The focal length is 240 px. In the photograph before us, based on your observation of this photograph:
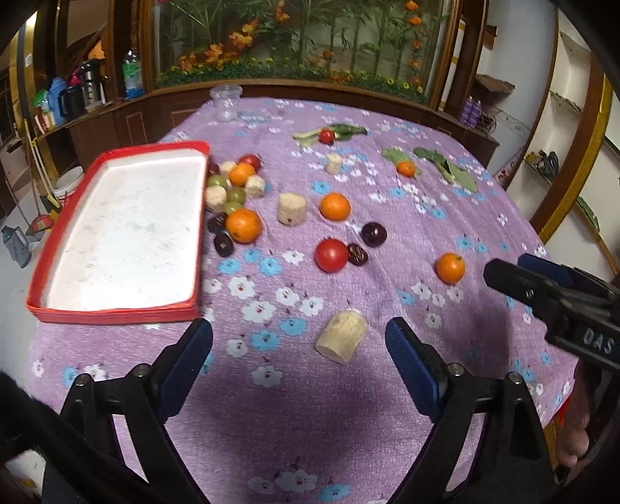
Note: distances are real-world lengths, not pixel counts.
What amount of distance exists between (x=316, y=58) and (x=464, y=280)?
1.411m

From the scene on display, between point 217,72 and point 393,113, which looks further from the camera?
point 393,113

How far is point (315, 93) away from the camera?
3.708 ft

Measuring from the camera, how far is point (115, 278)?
0.615 ft

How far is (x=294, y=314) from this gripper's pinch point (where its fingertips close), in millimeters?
71

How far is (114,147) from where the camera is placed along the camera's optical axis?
40.51 inches

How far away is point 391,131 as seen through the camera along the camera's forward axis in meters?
0.567

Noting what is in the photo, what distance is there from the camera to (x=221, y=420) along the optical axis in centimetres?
13.1

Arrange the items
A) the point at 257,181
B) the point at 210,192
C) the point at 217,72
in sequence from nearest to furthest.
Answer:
the point at 210,192, the point at 257,181, the point at 217,72

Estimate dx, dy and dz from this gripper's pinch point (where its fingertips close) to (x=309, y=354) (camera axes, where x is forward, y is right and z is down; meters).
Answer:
(0.046, 0.009, 0.044)

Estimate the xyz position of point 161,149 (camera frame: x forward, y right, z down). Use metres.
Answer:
(0.322, -0.227, -0.174)

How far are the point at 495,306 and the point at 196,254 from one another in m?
0.340

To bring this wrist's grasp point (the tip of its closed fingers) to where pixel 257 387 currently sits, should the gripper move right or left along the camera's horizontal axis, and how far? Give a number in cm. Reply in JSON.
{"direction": "left", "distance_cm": 3.0}

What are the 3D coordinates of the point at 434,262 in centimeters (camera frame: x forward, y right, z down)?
(25.4, 16.3, 1.0)

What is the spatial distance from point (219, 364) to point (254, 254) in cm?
11.4

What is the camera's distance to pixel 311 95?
1138 mm

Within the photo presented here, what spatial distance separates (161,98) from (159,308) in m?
1.447

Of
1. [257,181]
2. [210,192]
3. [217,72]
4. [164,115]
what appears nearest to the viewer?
[210,192]

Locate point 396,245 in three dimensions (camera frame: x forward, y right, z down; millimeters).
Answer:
(267, 117, -10)

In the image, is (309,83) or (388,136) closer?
(388,136)

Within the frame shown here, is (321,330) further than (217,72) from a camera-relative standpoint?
No

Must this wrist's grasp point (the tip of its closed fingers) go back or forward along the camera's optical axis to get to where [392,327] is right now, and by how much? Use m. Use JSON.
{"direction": "back", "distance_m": 0.029}

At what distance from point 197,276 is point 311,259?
0.111 m

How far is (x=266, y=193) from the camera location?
305 millimetres

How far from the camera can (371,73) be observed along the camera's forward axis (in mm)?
1112

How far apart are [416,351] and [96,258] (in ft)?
0.972

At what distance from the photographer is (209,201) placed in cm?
26.1
